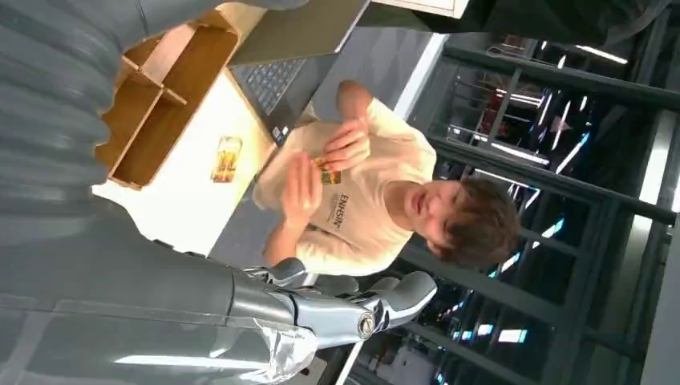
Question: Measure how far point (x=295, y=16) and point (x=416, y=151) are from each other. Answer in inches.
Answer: 21.1 inches

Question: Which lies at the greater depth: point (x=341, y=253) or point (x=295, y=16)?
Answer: Point (x=341, y=253)

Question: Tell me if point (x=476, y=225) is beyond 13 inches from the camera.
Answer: Yes

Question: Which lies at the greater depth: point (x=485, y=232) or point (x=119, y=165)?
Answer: Point (x=485, y=232)

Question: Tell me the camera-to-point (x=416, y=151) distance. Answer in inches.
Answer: 36.3 inches

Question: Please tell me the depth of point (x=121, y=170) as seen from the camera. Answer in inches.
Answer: 14.1 inches

